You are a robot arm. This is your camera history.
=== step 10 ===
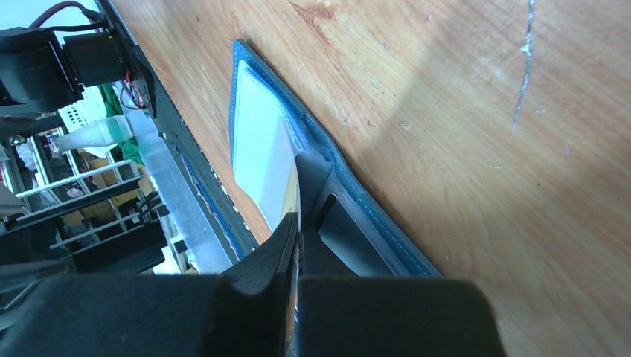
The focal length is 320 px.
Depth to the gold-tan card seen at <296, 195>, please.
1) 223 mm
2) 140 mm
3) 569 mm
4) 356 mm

2

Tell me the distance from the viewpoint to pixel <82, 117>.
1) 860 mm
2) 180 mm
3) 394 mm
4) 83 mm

1

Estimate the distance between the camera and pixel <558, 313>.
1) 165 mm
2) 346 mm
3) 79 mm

3

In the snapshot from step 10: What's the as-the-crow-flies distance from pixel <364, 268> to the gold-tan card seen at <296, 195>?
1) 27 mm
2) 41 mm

2

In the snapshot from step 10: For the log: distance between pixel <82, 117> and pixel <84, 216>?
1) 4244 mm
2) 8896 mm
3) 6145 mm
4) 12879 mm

1

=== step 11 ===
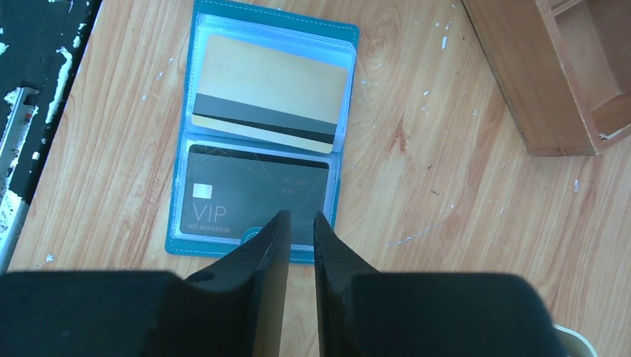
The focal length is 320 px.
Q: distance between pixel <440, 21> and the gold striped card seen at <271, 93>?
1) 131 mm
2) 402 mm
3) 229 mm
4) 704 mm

1

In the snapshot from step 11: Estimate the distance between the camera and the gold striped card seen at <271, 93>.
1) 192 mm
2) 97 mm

1

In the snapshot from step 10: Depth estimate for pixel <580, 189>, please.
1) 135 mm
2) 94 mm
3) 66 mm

3

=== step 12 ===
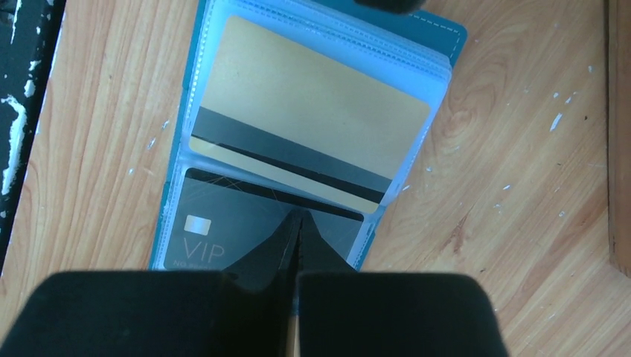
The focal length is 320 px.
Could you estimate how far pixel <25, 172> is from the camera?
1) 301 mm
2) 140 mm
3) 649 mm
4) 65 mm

2

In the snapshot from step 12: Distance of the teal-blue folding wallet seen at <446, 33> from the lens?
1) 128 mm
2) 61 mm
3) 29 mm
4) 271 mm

1

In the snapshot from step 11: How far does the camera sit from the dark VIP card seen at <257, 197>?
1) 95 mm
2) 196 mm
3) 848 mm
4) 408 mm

2

